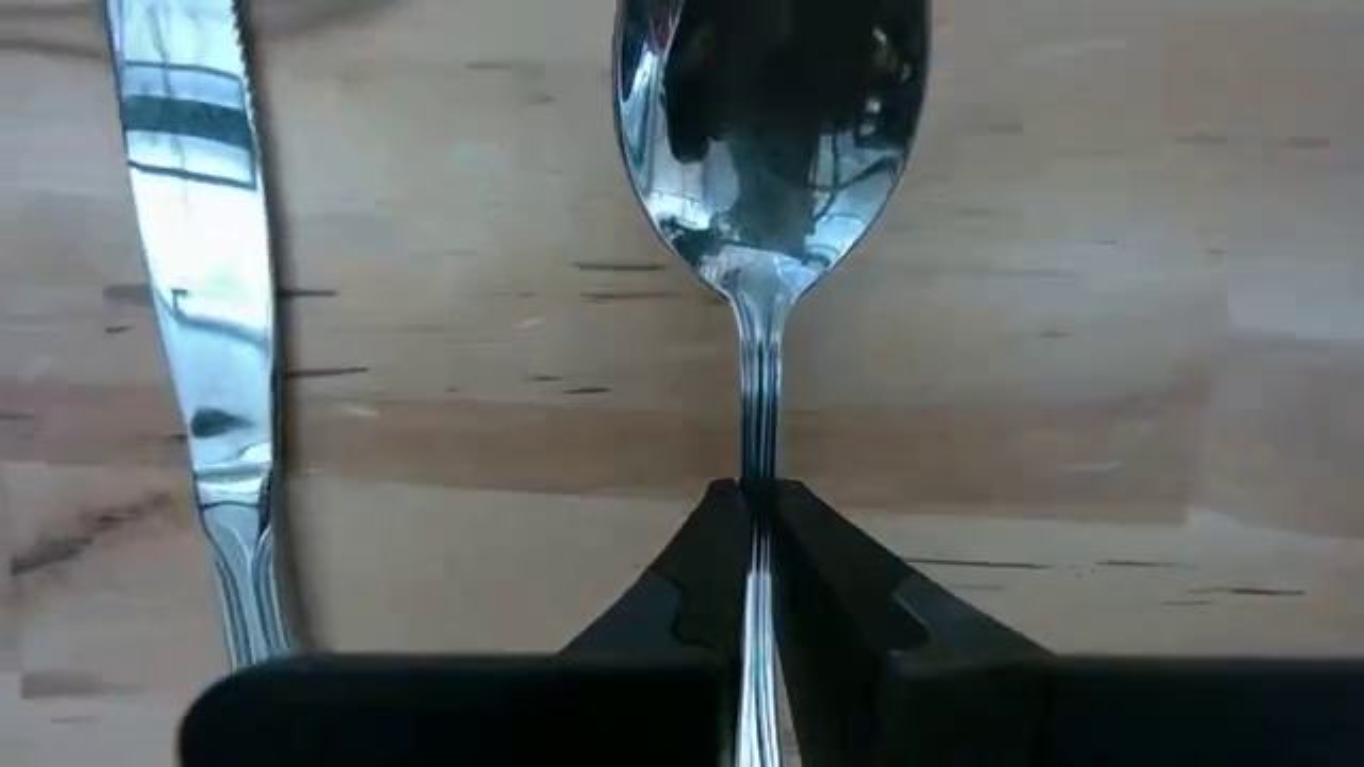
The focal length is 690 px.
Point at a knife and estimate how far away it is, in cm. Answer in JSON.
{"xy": [197, 320], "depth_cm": 11.2}
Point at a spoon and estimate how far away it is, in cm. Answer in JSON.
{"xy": [770, 128], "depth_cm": 8.9}
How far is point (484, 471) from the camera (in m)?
0.120
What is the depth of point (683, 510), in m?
0.123
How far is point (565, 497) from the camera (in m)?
0.122
